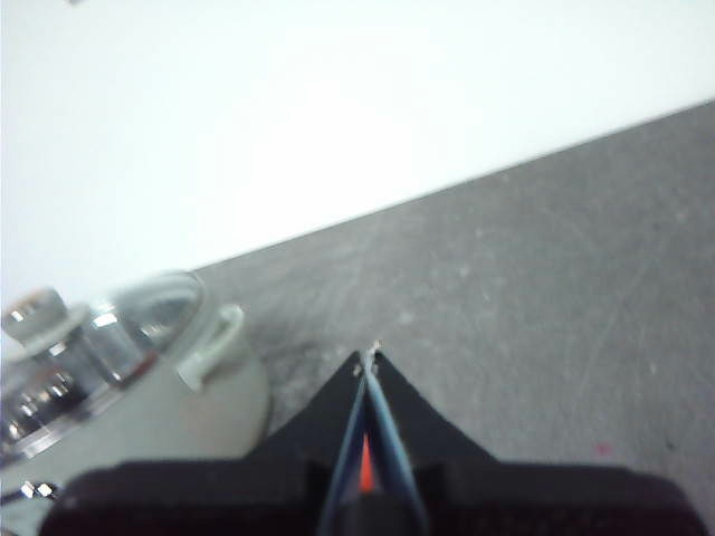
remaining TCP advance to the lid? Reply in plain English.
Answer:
The approach depth from the fingertips to the lid is about 0.281 meters.
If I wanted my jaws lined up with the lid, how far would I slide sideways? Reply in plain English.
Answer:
The side offset from the fingertips to the lid works out to 0.273 meters to the left.
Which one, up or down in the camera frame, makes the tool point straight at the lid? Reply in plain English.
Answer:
In the wrist camera image, pointing straight at the lid requires the gripper to move down.
